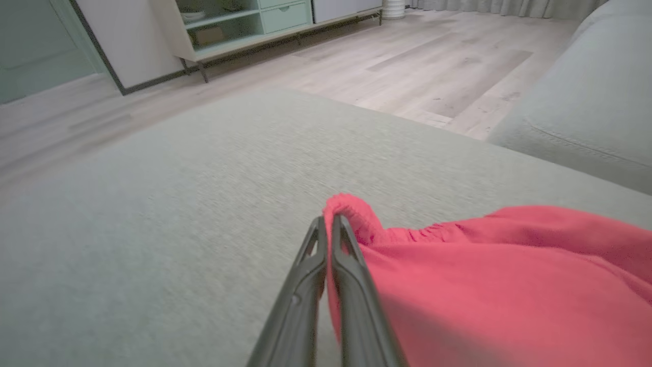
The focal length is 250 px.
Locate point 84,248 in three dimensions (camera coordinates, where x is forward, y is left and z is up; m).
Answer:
(0.206, 0.205, -0.038)

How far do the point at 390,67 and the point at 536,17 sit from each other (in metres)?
2.075

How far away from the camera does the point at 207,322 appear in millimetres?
148

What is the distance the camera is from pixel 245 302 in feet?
0.503

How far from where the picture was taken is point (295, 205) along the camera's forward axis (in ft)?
0.681

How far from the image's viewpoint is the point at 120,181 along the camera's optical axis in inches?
10.70

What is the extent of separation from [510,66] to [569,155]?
1.516 metres

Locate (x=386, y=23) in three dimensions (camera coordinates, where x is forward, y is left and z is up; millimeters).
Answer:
(2534, -615, 1854)

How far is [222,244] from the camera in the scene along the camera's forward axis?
0.187 meters

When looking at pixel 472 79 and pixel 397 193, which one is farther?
pixel 472 79

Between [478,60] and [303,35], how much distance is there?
5.196ft

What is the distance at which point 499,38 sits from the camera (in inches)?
72.75

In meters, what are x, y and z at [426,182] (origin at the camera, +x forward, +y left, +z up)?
(0.215, -0.085, 0.018)

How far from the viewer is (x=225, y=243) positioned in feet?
0.618

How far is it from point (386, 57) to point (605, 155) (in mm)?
1683

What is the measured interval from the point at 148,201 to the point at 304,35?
8.730 feet

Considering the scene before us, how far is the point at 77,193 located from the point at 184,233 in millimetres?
178

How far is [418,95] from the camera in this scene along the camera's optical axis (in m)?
1.239

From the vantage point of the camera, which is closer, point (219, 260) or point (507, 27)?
point (219, 260)

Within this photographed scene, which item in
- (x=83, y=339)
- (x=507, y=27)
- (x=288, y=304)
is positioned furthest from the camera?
(x=507, y=27)

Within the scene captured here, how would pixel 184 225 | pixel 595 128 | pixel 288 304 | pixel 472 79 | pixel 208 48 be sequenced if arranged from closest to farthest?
pixel 288 304 → pixel 184 225 → pixel 595 128 → pixel 472 79 → pixel 208 48

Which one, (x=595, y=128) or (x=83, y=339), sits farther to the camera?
(x=595, y=128)

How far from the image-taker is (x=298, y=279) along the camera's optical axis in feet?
0.239
